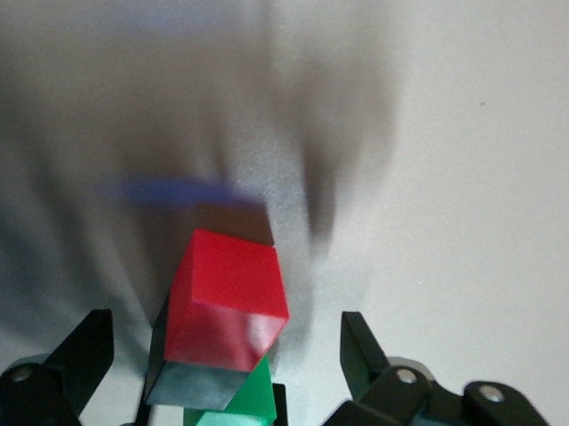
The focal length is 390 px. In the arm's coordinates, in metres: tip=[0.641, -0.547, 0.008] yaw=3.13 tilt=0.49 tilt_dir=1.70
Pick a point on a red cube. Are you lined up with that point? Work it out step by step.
Red cube: pixel (229, 296)
Where the gripper would land: (227, 336)
Gap right in the image ≈ 0.002 m
Gap up in the image ≈ 0.047 m
Image right, in the arm's axes = (cos(yaw), sin(yaw)) = (cos(3.13), sin(3.13)) = (-1.000, 0.012)
Image up, in the arm's axes = (-sin(yaw), cos(yaw)) = (-0.012, -1.000)
Move = gap right × image right + gap up × image up = 0.002 × (-1.000, 0.012) + 0.047 × (-0.012, -1.000) = (-0.003, -0.047) m
Target = tip + move = (0.641, -0.547) + (-0.003, -0.047) = (0.638, -0.594) m
Length of the move = √((-0.003)² + (-0.047)²) = 0.047 m
Lined up (within 0.02 m)? 0.047 ≥ 0.02, so no
